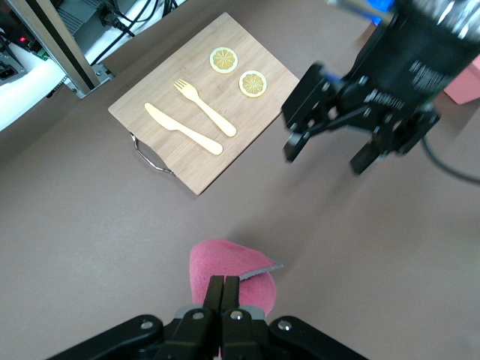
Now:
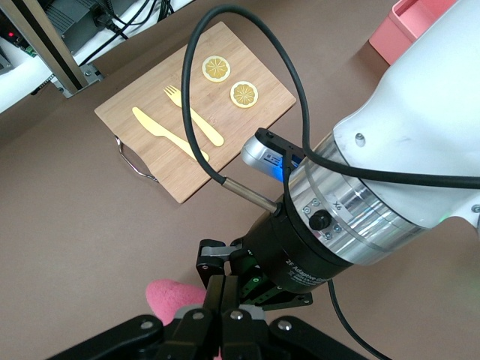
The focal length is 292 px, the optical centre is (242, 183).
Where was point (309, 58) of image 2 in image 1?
[314, 43]
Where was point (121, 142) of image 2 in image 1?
[136, 139]
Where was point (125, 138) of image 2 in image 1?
[140, 134]
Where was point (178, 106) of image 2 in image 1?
[189, 99]
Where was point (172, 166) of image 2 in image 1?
[187, 159]
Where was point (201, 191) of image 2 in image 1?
[217, 182]
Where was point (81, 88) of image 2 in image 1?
[93, 88]
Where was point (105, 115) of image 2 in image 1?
[119, 113]
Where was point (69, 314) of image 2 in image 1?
[99, 307]
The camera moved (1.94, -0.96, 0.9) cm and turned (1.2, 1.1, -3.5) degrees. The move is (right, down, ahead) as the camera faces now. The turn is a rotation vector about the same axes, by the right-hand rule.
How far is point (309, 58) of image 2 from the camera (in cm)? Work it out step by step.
In image 1: (314, 43)
Lens distortion: small
Without the rotation = (314, 43) rotated by (-1.2, -1.1, 3.5) degrees = (316, 55)
Shift in x = 316 − 309 = 7 px, too small to triangulate
Depth by eye ≈ 67.7 cm
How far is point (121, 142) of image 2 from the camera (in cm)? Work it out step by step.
In image 1: (136, 139)
Lens distortion: small
Without the rotation = (136, 139) rotated by (-1.2, -1.1, 3.5) degrees = (133, 138)
Shift in x = 133 − 121 = 12 px
Pixels from centre = 133 − 242 = -109 px
Depth = (focal length × move right − pixels from centre × move ahead) ÷ shift = (292 × 1.94 − (-109) × 0.9) ÷ 12 = (566.48 − (-98.1)) ÷ 12 = 664.58 ÷ 12 = 55.4 cm
